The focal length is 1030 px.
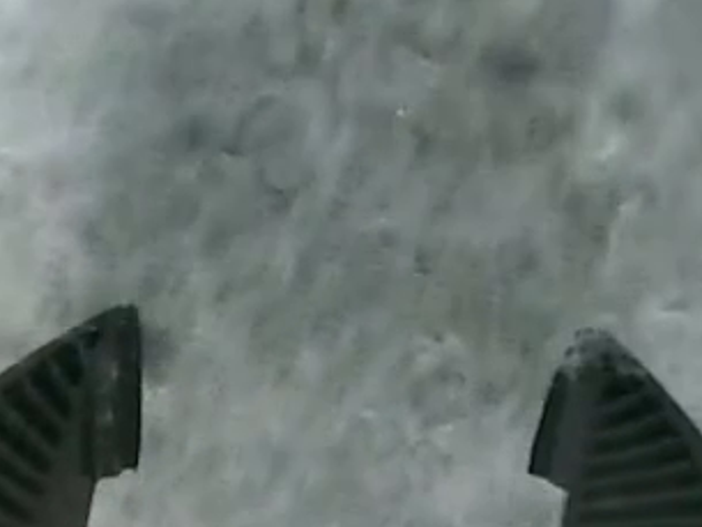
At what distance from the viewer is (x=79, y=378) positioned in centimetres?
10.6

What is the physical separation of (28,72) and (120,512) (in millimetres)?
57

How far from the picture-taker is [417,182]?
0.383 ft

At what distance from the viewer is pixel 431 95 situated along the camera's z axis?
0.370 ft

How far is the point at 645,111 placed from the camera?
0.116 meters

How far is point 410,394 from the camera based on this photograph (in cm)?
12.8

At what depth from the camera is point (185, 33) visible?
0.351ft

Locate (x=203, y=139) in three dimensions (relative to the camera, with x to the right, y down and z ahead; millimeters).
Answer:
(-16, -14, 112)

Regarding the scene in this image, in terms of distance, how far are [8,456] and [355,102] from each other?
5.1cm

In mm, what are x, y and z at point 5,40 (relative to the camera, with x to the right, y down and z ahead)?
(-36, -24, 105)

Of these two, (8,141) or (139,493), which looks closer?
(8,141)

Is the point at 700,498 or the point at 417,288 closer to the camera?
the point at 700,498

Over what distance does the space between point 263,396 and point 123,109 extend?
3.9 centimetres

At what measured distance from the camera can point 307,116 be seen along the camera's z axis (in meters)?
0.112

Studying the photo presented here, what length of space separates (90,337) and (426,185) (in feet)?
0.134

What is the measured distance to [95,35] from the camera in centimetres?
10.6

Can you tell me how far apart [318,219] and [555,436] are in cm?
3.4

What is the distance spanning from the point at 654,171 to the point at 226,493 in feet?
0.209

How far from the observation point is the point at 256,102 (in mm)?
111

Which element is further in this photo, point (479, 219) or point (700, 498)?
point (479, 219)

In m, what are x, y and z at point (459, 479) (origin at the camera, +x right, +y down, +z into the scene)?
(0.013, 0.027, 0.134)
